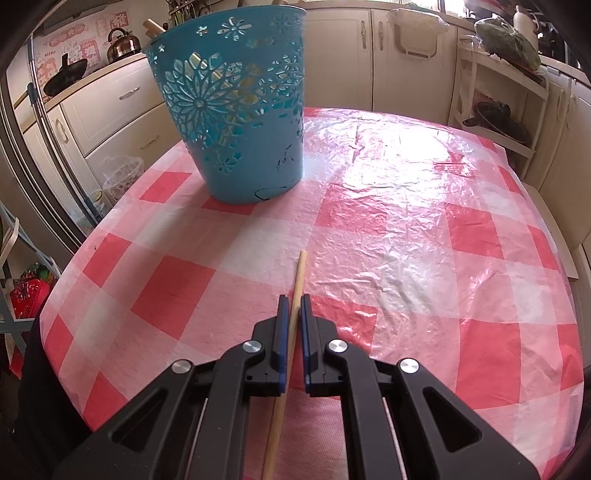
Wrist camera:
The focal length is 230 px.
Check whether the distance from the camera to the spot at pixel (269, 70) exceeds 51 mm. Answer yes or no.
Yes
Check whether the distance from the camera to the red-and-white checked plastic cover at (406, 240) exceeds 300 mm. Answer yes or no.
No
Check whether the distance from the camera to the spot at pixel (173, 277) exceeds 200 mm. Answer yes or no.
No
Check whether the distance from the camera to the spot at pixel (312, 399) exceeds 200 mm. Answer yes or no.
No
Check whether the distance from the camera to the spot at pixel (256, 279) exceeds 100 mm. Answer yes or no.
Yes
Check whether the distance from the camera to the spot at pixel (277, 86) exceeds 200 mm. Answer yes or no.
No
